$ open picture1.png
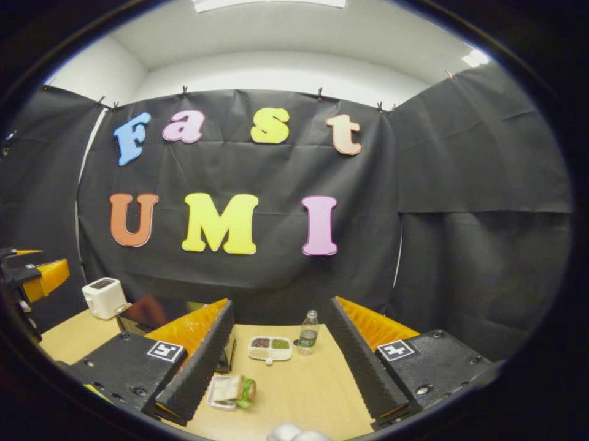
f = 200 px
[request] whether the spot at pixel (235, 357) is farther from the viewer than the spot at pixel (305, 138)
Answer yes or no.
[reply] No.
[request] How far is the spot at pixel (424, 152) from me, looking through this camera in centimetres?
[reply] 73.1
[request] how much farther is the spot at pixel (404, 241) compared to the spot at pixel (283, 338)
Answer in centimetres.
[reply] 26.1
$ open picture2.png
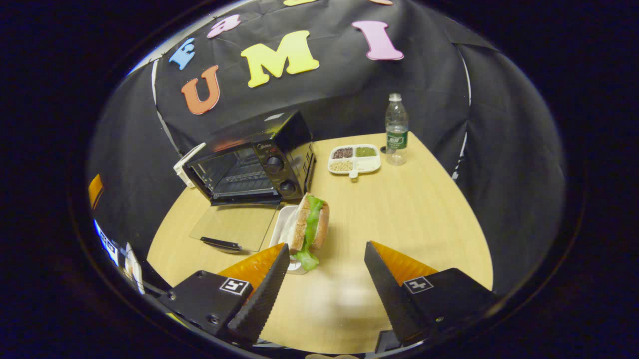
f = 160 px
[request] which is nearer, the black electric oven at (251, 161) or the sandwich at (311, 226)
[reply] sandwich
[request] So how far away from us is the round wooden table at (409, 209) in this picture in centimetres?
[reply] 30.1
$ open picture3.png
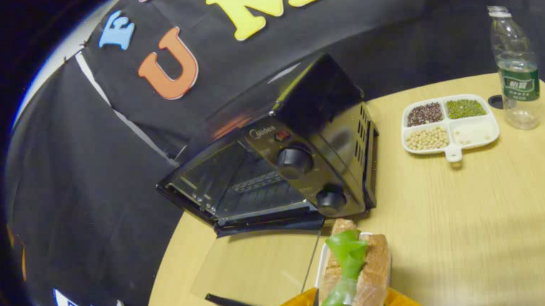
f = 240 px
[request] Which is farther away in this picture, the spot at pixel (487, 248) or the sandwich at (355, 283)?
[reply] spot at pixel (487, 248)
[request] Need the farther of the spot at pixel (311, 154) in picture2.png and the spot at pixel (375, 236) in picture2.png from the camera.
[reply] spot at pixel (311, 154) in picture2.png
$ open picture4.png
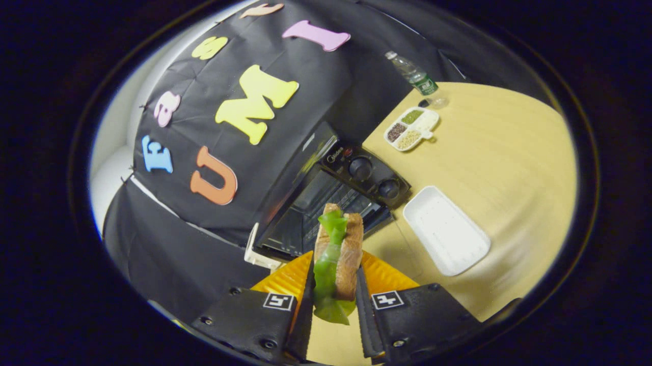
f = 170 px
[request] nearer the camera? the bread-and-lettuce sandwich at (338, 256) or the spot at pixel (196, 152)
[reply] bread-and-lettuce sandwich at (338, 256)
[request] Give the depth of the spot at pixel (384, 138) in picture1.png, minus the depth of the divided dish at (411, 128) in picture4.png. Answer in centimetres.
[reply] 60.8
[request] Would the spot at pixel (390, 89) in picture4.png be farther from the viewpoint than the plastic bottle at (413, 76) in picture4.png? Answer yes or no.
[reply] Yes.
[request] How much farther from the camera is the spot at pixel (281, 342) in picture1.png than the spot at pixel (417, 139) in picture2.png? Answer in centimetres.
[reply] 9.7
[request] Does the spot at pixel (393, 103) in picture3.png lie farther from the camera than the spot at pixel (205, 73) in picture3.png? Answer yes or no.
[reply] No.
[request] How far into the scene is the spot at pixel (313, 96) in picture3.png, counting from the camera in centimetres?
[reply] 26.0
